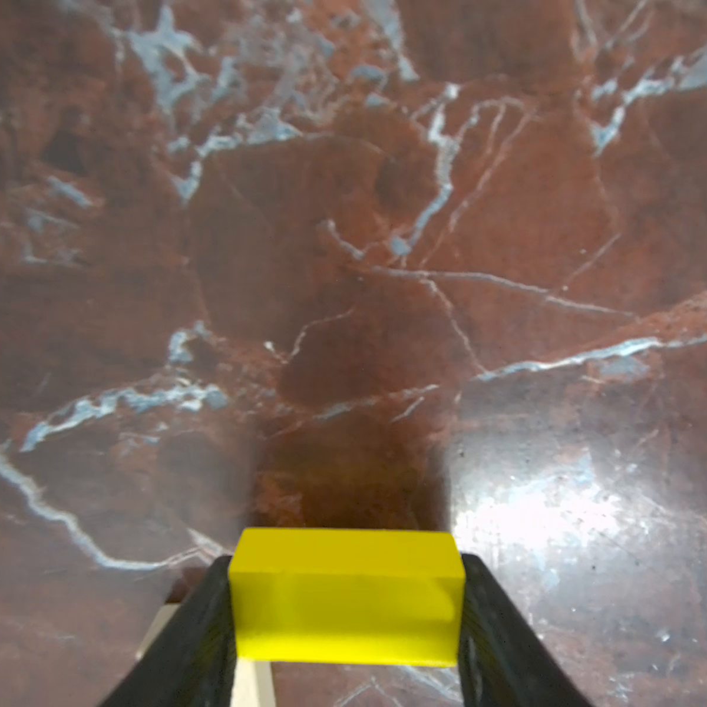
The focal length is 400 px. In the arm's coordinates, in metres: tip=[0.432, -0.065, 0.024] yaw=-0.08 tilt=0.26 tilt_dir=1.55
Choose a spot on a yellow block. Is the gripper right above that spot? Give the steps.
Yellow block: pixel (345, 605)
Going straight down, the gripper lands at: (349, 576)
Error right in the image ≈ 0.000 m
Error up in the image ≈ 0.002 m
Image right, in the arm's axes = (cos(yaw), sin(yaw)) = (cos(-0.08), sin(-0.08)) = (0.997, -0.080)
Image up, in the arm's axes = (-sin(yaw), cos(yaw)) = (0.080, 0.997)
Move = error right × image right + error up × image up = 0.000 × (0.997, -0.080) + 0.002 × (0.080, 0.997) = (0.000, 0.002) m
New position = tip + move = (0.432, -0.065) + (0.000, 0.002) = (0.432, -0.063) m
Distance to move = √(0.000² + 0.002²) = 0.002 m
Lined up (within 0.02 m)? 0.002 < 0.02, so yes
